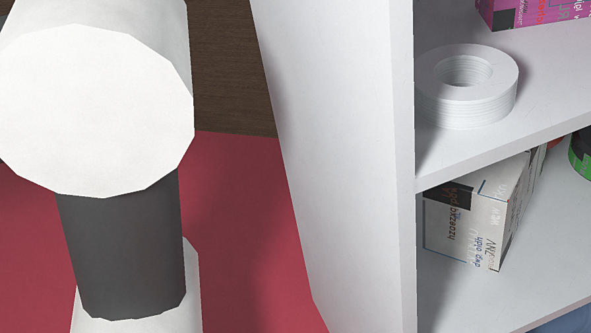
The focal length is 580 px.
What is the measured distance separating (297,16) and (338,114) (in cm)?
6.6

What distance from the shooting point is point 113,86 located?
0.945 ft

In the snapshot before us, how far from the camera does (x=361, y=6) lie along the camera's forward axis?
0.251 m

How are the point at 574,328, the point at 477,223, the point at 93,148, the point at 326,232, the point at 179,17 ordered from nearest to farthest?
1. the point at 93,148
2. the point at 179,17
3. the point at 477,223
4. the point at 326,232
5. the point at 574,328

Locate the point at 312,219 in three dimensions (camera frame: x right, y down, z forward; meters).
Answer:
(0.016, 0.048, 0.531)

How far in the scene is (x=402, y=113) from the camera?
26.0 cm

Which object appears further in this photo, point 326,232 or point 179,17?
point 326,232

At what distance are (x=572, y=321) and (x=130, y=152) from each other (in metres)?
0.536

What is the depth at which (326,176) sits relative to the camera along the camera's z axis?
42.1 centimetres

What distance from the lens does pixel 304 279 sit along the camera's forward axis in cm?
74.8

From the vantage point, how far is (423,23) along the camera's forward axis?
405mm

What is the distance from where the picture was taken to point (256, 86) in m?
2.802

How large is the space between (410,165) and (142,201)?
0.579 ft

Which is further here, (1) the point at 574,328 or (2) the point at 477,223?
(1) the point at 574,328

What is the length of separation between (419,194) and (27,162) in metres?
0.357

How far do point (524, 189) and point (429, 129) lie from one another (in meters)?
0.200

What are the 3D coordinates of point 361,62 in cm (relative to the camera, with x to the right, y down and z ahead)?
(3.1, -4.9, 27.3)

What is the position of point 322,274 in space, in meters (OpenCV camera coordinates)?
(0.028, 0.109, 0.586)

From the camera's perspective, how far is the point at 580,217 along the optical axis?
1.641ft

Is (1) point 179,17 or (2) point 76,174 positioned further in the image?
(1) point 179,17

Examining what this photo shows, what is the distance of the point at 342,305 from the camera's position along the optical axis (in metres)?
0.542

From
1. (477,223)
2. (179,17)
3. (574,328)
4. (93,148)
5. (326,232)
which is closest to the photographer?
(93,148)

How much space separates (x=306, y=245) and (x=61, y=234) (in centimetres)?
44.9
